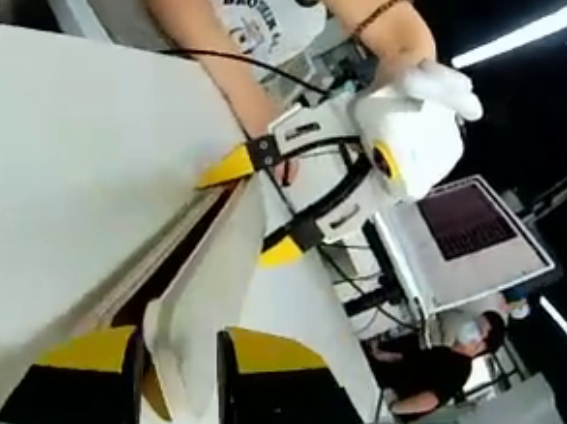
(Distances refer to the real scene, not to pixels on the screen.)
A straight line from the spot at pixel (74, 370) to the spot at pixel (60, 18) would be 0.43 m long.
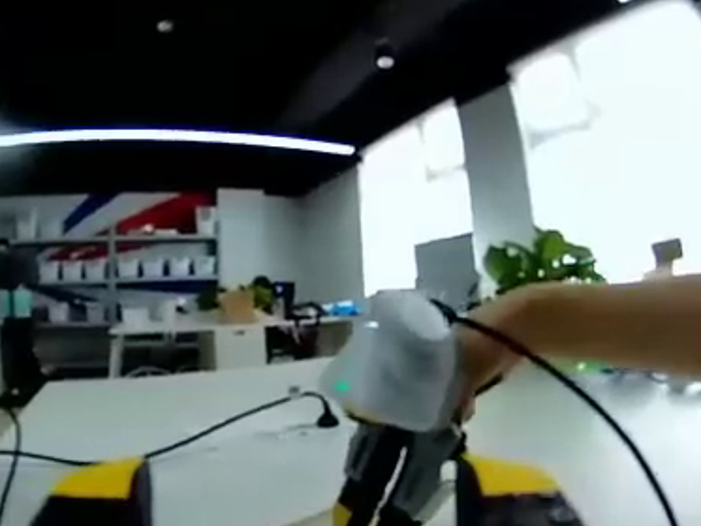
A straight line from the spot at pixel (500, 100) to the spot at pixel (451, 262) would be 1.43 m long.
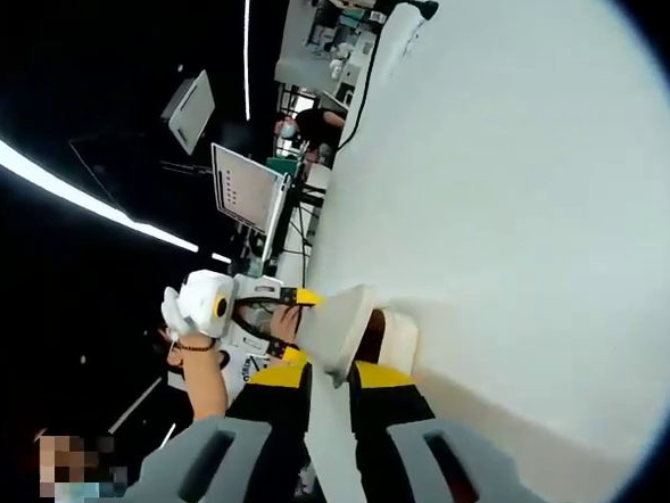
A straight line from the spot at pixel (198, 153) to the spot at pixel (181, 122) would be 1.02 m long.
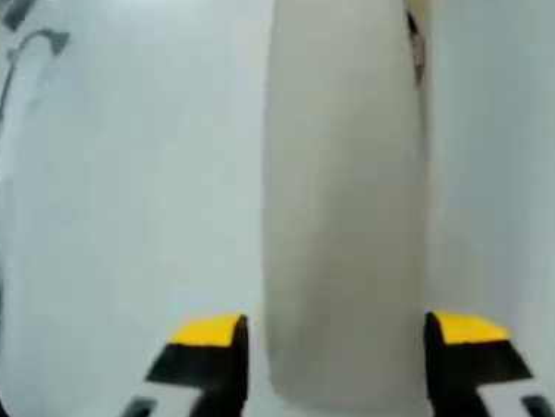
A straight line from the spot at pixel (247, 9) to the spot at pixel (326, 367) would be 0.23 m long.
